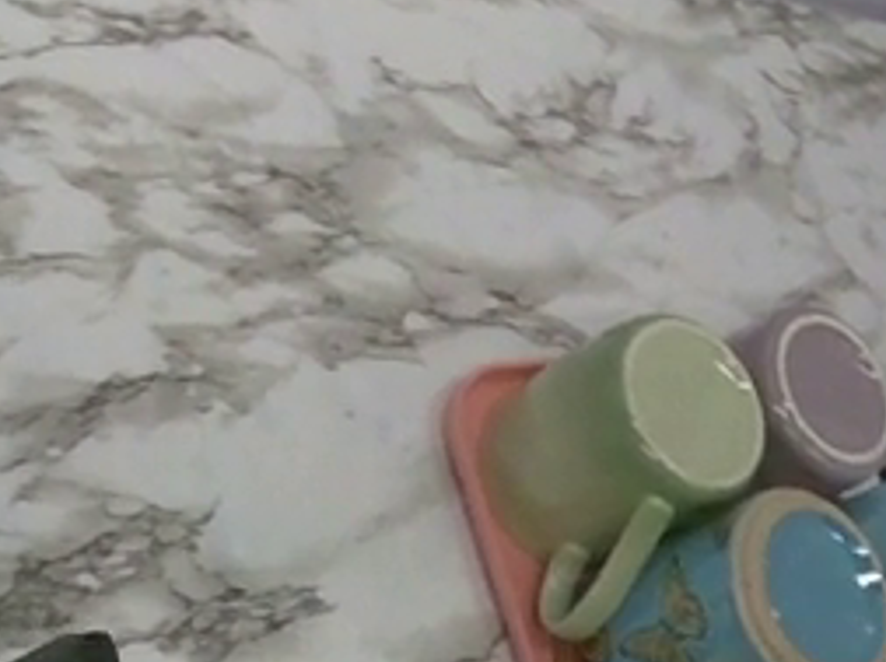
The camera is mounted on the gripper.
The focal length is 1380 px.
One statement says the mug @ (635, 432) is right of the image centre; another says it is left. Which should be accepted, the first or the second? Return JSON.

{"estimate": "the first"}

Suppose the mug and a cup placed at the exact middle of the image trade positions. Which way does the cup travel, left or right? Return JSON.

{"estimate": "right"}

